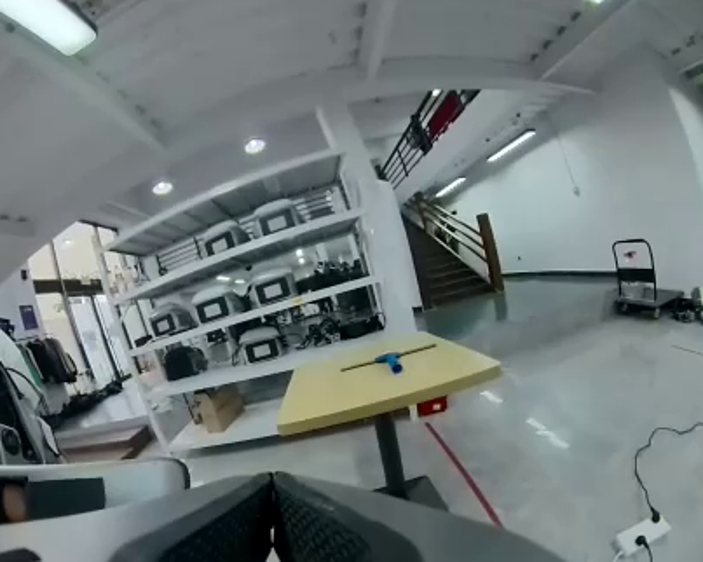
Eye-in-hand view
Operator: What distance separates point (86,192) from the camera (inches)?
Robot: 72.4 inches
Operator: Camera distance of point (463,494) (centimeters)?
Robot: 96.2 centimeters
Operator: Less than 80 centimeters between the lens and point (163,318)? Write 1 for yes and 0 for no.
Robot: 0
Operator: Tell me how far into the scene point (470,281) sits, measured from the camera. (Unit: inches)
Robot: 180.1 inches
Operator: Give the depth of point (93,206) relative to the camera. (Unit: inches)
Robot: 74.2 inches
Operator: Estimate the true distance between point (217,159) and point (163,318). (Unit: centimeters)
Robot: 386.1 centimeters
